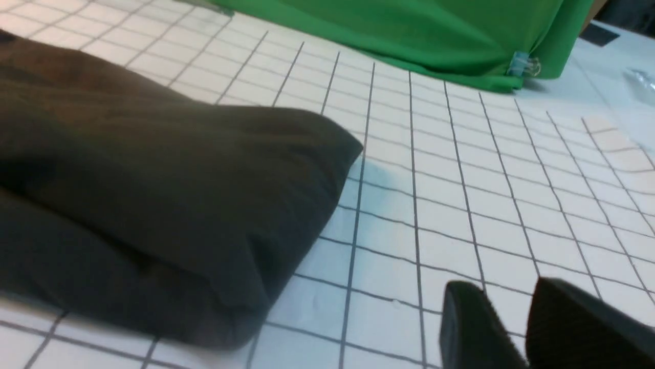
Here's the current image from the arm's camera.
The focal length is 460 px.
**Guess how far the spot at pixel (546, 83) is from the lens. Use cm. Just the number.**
72

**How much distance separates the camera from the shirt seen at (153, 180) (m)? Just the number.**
0.26

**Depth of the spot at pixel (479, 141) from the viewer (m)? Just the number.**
0.52

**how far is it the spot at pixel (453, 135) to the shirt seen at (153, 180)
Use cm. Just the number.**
35

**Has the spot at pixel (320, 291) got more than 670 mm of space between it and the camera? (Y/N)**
N.

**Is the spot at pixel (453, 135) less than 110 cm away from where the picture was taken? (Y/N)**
Y.

